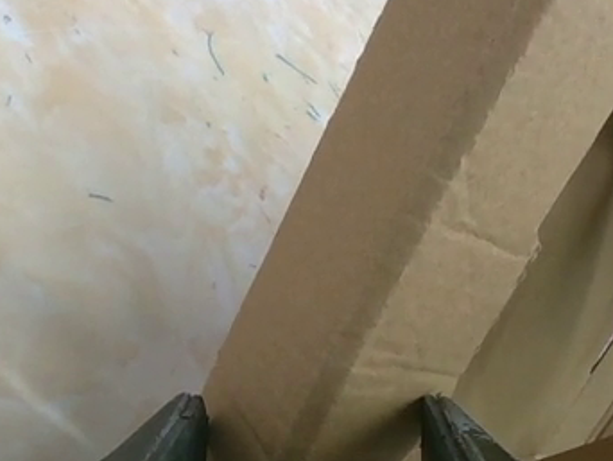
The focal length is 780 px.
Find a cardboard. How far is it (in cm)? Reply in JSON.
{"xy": [502, 58], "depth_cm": 11.5}
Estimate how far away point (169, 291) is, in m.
0.206
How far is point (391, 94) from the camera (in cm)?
12.9
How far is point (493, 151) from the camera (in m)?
0.121
